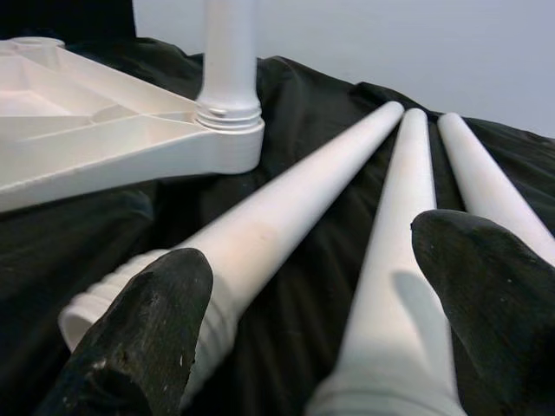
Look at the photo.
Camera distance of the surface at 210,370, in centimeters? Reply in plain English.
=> The distance between the lens and the surface at 210,370 is 11 cm.
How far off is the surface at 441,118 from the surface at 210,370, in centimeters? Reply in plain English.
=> A string stretched from the surface at 210,370 to the surface at 441,118 would measure 36 cm.
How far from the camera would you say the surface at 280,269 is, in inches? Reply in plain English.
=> Measured from the camera, the surface at 280,269 is 7 in away.
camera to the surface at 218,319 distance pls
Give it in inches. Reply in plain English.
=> The camera sees the surface at 218,319 at a depth of 4 in.
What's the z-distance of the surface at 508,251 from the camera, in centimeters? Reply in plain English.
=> In camera coordinates, the surface at 508,251 has a depth of 7 cm.
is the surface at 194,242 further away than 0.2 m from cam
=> No
